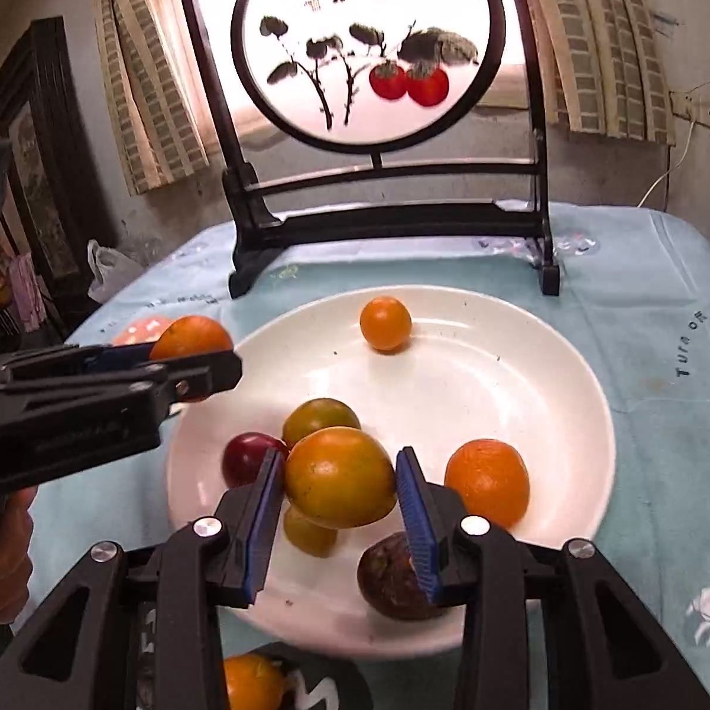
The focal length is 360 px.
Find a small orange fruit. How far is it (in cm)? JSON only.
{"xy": [385, 323], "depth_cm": 25.0}
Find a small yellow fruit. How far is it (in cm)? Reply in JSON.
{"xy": [310, 536], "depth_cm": 15.1}
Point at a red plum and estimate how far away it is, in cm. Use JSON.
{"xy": [247, 459], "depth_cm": 17.3}
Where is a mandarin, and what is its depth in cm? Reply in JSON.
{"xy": [488, 483], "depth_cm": 13.1}
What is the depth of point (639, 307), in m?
0.236
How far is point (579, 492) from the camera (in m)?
0.137
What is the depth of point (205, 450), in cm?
21.2
